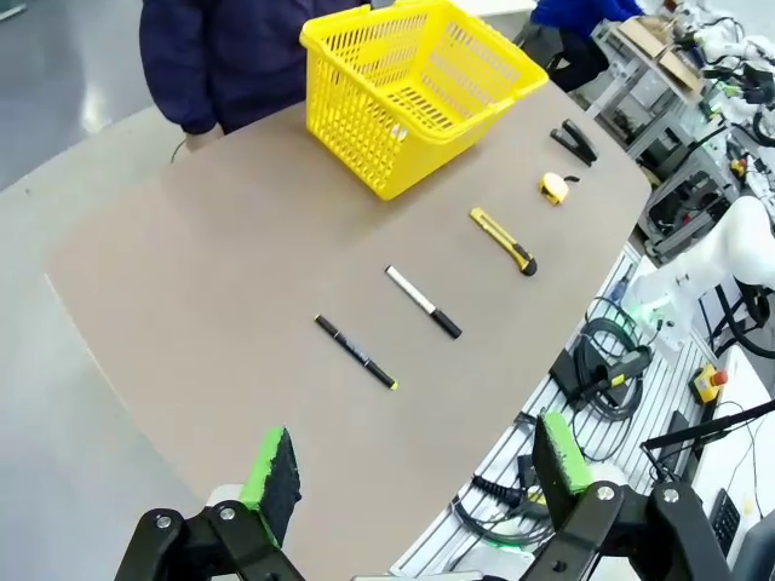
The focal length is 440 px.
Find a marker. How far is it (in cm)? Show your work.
Position in the image: (407, 287)
Opposite edges: (387, 267), (459, 336)
Size in pixels = √((459 - 387)² + (336 - 267)²) = 100 px
Real size ≈ 13.7 cm
Depth = focal length · real size / size in pixels = 440 · 13.7 / 100 = 60.3 cm
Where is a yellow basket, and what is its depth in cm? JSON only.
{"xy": [409, 79], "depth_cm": 78.8}
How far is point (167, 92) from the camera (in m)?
0.672
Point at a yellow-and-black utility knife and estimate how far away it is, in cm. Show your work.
Position in the image: (526, 263)
Opposite edges: (476, 208), (534, 272)
Size in pixels = √((534 - 476)² + (272 - 208)²) = 86 px
Real size ≈ 14.3 cm
Depth = focal length · real size / size in pixels = 440 · 14.3 / 86 = 73.2 cm
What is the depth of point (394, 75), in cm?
75.1
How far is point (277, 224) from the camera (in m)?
0.584
